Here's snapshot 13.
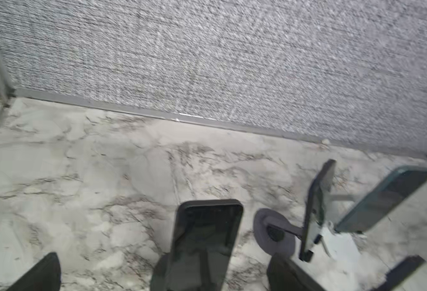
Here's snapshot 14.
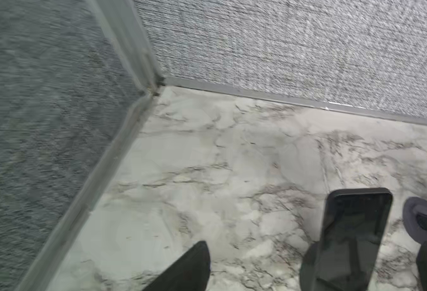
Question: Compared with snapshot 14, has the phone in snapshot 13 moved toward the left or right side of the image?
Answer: Left

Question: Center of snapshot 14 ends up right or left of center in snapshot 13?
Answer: Left

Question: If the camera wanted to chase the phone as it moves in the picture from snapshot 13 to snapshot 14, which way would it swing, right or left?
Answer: Right

